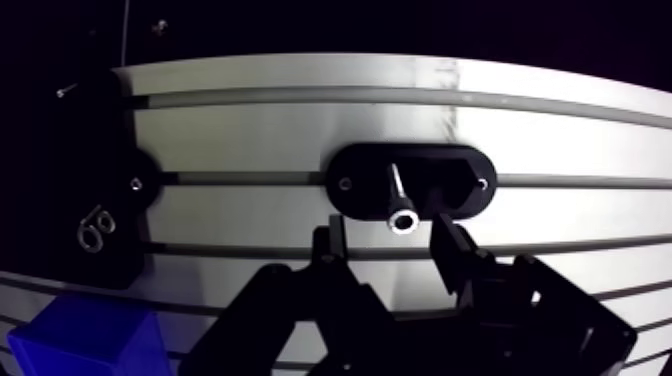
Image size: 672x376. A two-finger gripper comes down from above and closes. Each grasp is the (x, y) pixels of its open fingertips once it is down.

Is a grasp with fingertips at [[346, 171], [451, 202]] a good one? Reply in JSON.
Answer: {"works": true}

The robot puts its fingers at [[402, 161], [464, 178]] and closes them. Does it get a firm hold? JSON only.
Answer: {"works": false, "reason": "slips"}

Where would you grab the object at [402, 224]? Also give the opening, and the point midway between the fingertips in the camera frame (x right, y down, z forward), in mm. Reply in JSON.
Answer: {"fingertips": [[366, 184], [429, 204]], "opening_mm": 37, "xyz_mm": [42, 2, 205]}

